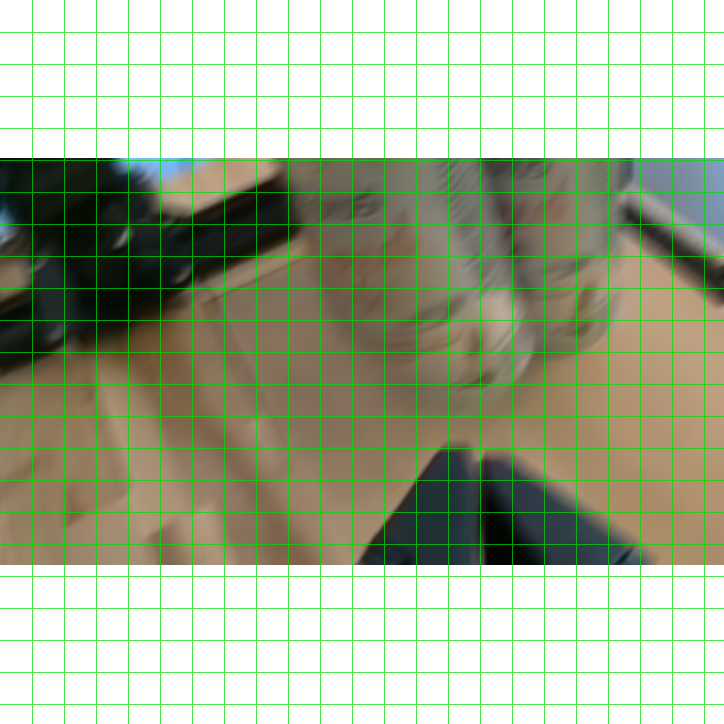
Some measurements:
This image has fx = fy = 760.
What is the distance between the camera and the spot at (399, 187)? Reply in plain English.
From the lens, the spot at (399, 187) is about 21.2 centimeters away.
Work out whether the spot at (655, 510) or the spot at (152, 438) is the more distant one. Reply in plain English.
Of the spot at (655, 510) and the spot at (152, 438), the one farther from the camera is the spot at (152, 438).
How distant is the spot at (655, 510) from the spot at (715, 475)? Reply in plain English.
distance from the spot at (715, 475) to the spot at (655, 510) is roughly 2.7 centimeters
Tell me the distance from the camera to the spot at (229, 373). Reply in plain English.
The spot at (229, 373) is at a depth of 57.3 centimeters.
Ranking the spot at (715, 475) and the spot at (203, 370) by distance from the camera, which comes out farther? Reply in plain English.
Of the spot at (715, 475) and the spot at (203, 370), the more remote from the camera is the spot at (203, 370).
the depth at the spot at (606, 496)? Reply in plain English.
The spot at (606, 496) sits 26.9 centimeters from the camera.
